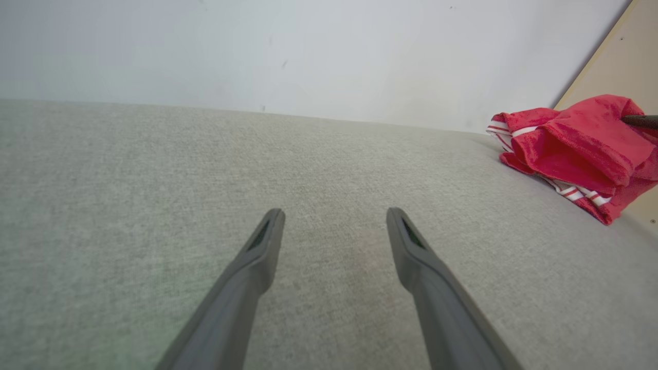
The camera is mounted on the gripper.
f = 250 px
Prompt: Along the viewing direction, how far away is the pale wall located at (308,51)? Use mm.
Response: About 425 mm

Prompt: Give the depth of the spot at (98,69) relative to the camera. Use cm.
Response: About 34.6 cm

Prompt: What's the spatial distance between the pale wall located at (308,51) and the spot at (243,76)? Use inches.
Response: About 4.6 in

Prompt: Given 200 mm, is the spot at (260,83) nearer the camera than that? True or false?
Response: False

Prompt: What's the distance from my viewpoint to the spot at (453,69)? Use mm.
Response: About 562 mm

